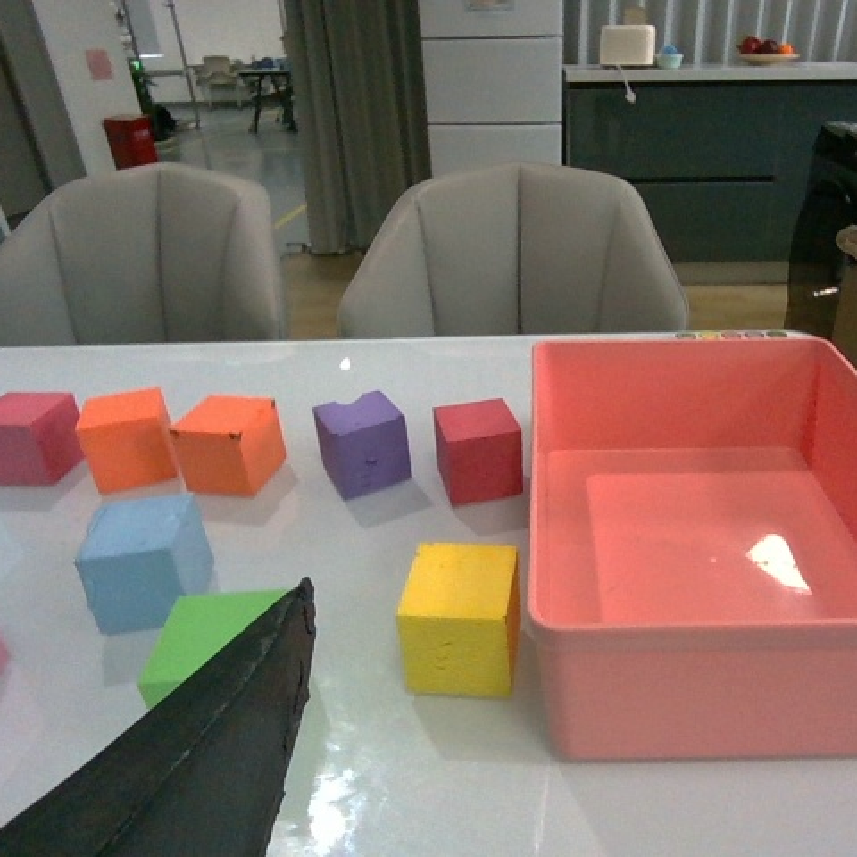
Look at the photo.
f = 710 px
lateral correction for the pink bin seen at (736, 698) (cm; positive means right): +9
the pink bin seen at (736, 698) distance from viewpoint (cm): 34
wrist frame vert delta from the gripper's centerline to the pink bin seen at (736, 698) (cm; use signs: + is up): -21
